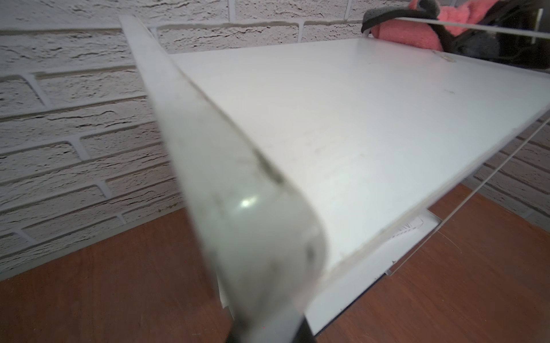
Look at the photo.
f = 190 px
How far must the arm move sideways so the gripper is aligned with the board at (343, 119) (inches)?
Roughly 1.2 in right for the board at (343, 119).
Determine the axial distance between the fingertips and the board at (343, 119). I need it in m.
0.022 m ahead.
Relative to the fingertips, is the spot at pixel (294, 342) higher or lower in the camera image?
The spot at pixel (294, 342) is lower in the camera image.
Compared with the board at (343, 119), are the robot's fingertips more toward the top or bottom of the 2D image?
The robot's fingertips are nearer the bottom of the 2D image than the board at (343, 119).
